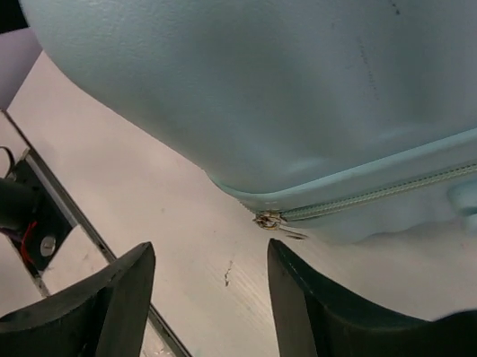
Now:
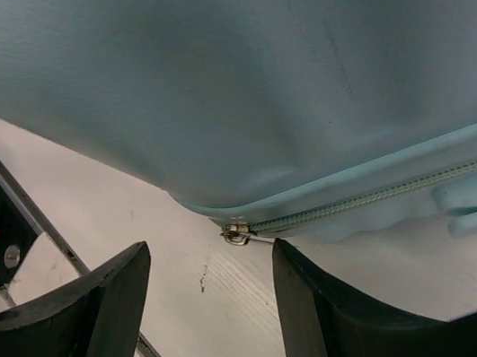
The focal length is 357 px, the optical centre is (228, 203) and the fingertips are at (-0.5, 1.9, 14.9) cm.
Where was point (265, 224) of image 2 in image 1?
[295, 211]
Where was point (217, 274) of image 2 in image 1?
[242, 269]
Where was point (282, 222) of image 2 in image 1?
[310, 210]
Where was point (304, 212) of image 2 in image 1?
[330, 201]
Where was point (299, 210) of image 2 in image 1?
[326, 199]
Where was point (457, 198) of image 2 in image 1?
[470, 198]
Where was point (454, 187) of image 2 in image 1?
[468, 187]
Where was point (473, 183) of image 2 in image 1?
out of view
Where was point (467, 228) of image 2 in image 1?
out of view
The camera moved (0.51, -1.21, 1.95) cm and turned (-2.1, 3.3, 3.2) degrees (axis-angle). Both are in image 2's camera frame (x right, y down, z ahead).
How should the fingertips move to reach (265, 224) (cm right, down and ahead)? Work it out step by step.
Match in image 1: (295, 211)
Lens distortion: small
Corrected for the turn = (295, 211) rotated by (2.1, -3.3, -3.2) degrees = (274, 195)
Parallax in y = 195 − 224 = -29 px
Pixels from centre = 195 − 203 = -8 px
Depth = (focal length × move down − pixels from centre × move ahead) / parallax = (357 × (-1.21) − (-8) × 1.95) / (-29) = (-431.97 − (-15.6)) / (-29) = -416.37 / (-29) = 14.4 cm
Right of the camera = (x − centre x) × depth / focal length = (265 − 228) × 14.4 / 357 = 1.5 cm
Down from the camera = (y − centre y) × depth / focal length = (224 − 203) × 14.4 / 357 = 0.8 cm
From the fingertips = (right, down, depth) − fingertips = (1.5, 0.8, 14.4) − (-0.5, 1.9, 14.9) = (2.0, -1.1, -0.5) cm
If I closed now, would that point be between the fingertips? maybe
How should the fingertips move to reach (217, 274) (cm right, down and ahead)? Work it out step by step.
Match in image 1: (242, 269)
Lens distortion: small
Corrected for the turn = (242, 269) rotated by (2.1, -3.3, -3.2) degrees = (225, 255)
Parallax in y = 255 − 274 = -19 px
Pixels from centre = 255 − 203 = 52 px
Depth = (focal length × move down − pixels from centre × move ahead) / parallax = (357 × (-1.21) − 52 × 1.95) / (-19) = (-431.97 − 101.4) / (-19) = -533.37 / (-19) = 28.1 cm
Right of the camera = (x − centre x) × depth / focal length = (217 − 228) × 28.1 / 357 = -0.9 cm
Down from the camera = (y − centre y) × depth / focal length = (274 − 203) × 28.1 / 357 = 5.6 cm
From the fingertips = (right, down, depth) − fingertips = (-0.9, 5.6, 28.1) − (-0.5, 1.9, 14.9) = (-0.4, 3.7, 13.2) cm
If I closed now, would that point be between the fingertips? no
